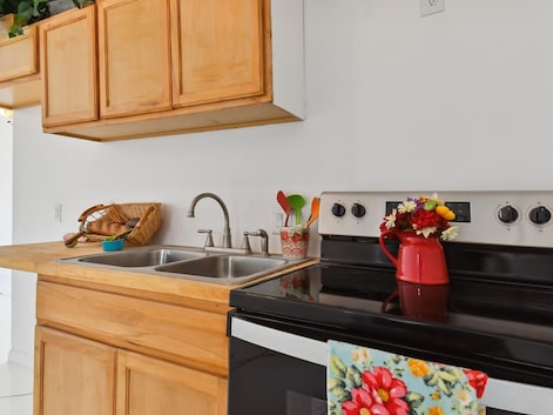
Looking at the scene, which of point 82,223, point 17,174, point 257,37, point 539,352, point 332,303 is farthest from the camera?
point 17,174

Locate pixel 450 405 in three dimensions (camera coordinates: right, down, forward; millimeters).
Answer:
(272, 309, 518)

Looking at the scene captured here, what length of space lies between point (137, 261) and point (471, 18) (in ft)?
5.27

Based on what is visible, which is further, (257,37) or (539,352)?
(257,37)

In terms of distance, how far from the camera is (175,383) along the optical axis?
0.99 metres

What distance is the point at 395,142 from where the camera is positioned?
129 centimetres

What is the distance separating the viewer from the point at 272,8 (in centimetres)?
126

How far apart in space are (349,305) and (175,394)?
61 cm

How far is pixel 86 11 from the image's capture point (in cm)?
164

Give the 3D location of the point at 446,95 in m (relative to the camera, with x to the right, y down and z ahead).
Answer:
(0.59, -0.39, 1.19)

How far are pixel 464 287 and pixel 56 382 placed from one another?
4.55 ft

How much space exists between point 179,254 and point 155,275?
0.58 meters

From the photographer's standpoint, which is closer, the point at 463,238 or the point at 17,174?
the point at 463,238

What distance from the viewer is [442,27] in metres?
1.21

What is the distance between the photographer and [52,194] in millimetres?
2304

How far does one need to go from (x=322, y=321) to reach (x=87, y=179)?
192cm

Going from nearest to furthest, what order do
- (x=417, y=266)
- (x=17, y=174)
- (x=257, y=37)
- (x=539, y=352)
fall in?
(x=539, y=352) → (x=417, y=266) → (x=257, y=37) → (x=17, y=174)

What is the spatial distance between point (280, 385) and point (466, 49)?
1.19 metres

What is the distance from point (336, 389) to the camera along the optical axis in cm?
62

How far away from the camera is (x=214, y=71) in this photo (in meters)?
1.32

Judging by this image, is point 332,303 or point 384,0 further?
point 384,0

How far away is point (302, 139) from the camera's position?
1472 mm

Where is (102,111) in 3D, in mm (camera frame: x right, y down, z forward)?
(-750, -415, 1600)
